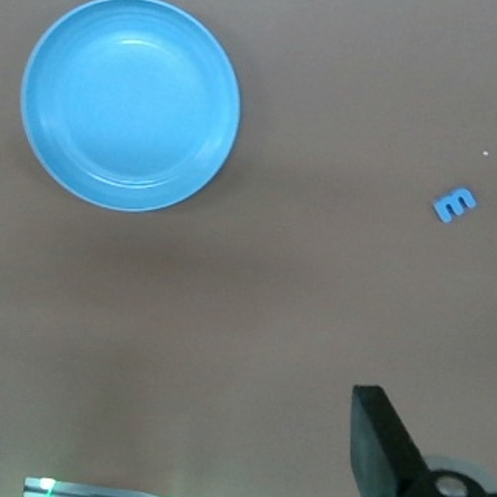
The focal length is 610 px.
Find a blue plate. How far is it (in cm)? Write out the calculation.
Location: (130, 102)
Endpoints: (21, 103), (240, 103)
Size in the image = 240 − 21 = 219 px
True size ≈ 19.9 cm
Distance = focal length × true size ÷ size in the image = 610 × 19.9 ÷ 219 = 55.4 cm
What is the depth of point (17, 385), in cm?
64.4
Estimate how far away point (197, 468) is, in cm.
67.1
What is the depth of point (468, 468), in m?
0.672
